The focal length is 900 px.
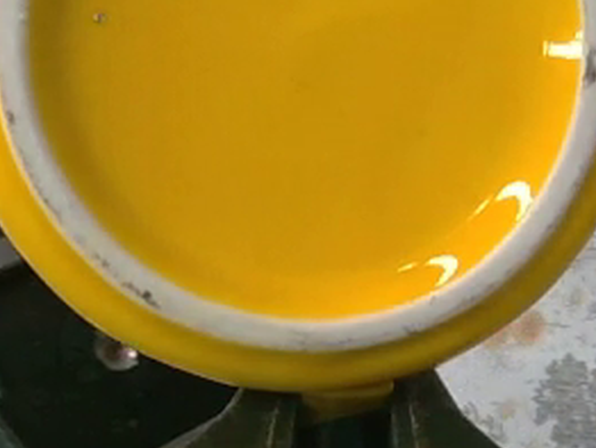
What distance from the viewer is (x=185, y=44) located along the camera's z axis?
9.9 centimetres

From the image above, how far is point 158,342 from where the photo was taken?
103 mm

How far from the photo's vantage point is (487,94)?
0.335 ft

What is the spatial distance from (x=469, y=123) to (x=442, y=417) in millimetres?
34

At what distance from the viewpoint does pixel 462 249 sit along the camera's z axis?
10.4cm

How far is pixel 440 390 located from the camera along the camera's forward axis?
11.4 cm

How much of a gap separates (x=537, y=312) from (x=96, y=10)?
2.072 ft

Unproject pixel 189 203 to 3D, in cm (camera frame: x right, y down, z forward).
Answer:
(-1.2, -0.2, 10.2)

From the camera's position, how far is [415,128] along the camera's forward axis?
4.02 inches

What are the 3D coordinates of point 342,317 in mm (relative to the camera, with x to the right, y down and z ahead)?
(5, 11, 103)

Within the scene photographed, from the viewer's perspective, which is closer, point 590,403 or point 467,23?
point 467,23

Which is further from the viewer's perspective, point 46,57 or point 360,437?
point 360,437

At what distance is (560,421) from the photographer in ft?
2.05

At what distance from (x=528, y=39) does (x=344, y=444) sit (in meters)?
0.06

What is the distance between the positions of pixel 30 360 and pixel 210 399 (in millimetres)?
55

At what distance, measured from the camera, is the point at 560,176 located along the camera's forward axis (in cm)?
10.1

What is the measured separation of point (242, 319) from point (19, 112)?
0.106 ft

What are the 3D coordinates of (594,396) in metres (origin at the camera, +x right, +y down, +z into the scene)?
(0.206, 0.120, 0.606)

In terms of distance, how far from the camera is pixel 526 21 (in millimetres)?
101

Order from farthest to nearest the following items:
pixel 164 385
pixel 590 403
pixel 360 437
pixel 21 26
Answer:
1. pixel 590 403
2. pixel 164 385
3. pixel 360 437
4. pixel 21 26

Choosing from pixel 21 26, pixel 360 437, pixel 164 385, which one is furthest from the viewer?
pixel 164 385
